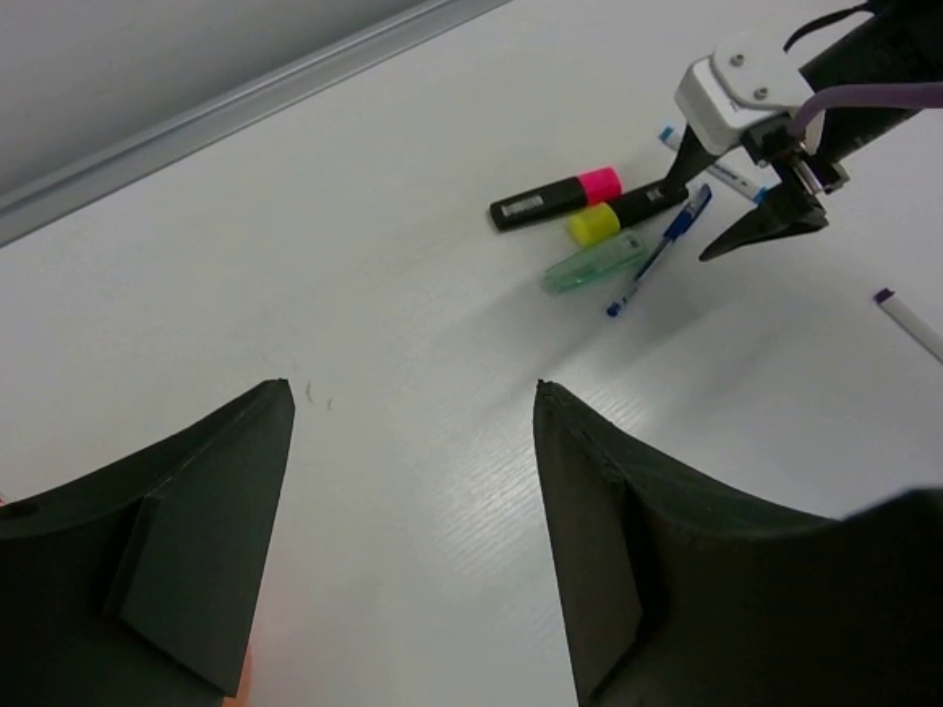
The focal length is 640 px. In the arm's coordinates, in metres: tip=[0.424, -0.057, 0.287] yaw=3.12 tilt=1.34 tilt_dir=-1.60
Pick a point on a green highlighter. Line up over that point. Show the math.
Green highlighter: at (603, 260)
Going straight down, the gripper lands at: (411, 546)
Error right in the image ≈ 0.141 m
Error up in the image ≈ 0.200 m
Image right, in the arm's axes = (cos(yaw), sin(yaw)) = (cos(3.12), sin(3.12)) = (-1.000, 0.022)
Image up, in the arm's axes = (-sin(yaw), cos(yaw)) = (-0.022, -1.000)
Move = error right × image right + error up × image up = 0.141 × (-1.000, 0.022) + 0.200 × (-0.022, -1.000) = (-0.145, -0.197) m
Target = tip + move = (0.424, -0.057) + (-0.145, -0.197) = (0.279, -0.254) m
Length of the move = √((-0.145)² + (-0.197)²) = 0.245 m
Lined up before the move (within 0.02 m)? 0.245 ≥ 0.02, so no
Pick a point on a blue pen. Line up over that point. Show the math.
Blue pen: at (694, 208)
Going straight down, the gripper lands at: (411, 546)
Error right in the image ≈ 0.225 m
Error up in the image ≈ 0.257 m
Image right, in the arm's axes = (cos(yaw), sin(yaw)) = (cos(3.12), sin(3.12)) = (-1.000, 0.022)
Image up, in the arm's axes = (-sin(yaw), cos(yaw)) = (-0.022, -1.000)
Move = error right × image right + error up × image up = 0.225 × (-1.000, 0.022) + 0.257 × (-0.022, -1.000) = (-0.231, -0.252) m
Target = tip + move = (0.424, -0.057) + (-0.231, -0.252) = (0.193, -0.309) m
Length of the move = √((-0.231)² + (-0.252)²) = 0.342 m
Lined up before the move (within 0.02 m)? 0.342 ≥ 0.02, so no
